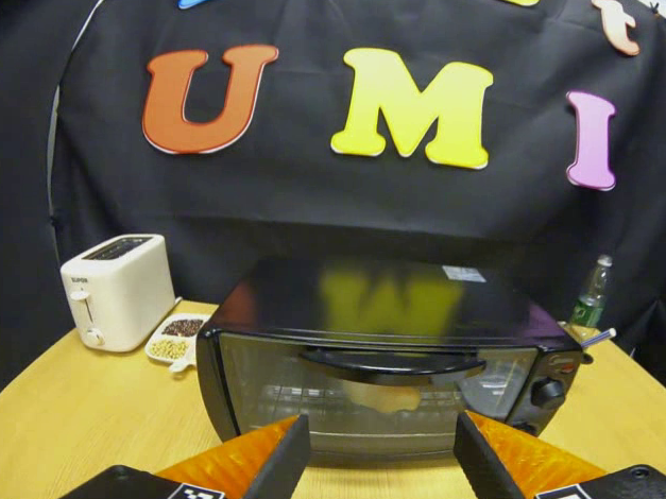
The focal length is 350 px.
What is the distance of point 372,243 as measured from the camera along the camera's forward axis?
67.2cm

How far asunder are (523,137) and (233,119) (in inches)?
23.54

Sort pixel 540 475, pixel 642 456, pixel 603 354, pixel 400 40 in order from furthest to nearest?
pixel 400 40, pixel 603 354, pixel 642 456, pixel 540 475

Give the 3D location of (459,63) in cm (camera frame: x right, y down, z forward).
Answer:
(24.4, -45.7, 58.4)

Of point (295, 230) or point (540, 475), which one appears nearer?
point (540, 475)

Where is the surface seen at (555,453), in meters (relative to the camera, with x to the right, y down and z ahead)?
(0.078, 0.085, 0.082)

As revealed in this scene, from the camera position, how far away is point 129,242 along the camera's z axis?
0.533 meters

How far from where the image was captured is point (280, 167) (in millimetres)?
641

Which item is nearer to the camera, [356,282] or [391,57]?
[356,282]

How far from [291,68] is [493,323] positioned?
63.4 centimetres

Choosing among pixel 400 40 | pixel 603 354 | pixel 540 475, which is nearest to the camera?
pixel 540 475

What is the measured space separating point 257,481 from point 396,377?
0.443 feet

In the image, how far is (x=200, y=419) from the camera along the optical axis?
328 millimetres

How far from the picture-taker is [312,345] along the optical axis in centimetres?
22.2

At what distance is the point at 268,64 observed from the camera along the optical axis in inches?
23.21

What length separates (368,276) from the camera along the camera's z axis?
350mm

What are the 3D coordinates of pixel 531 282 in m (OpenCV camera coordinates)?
(0.451, 0.081, 0.677)

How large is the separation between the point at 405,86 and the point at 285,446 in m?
0.690

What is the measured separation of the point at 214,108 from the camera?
612 millimetres

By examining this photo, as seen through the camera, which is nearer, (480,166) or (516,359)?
(516,359)

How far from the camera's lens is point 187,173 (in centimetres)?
64.2

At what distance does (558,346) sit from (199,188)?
667 mm

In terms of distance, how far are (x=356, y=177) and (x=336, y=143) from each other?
3.39 inches
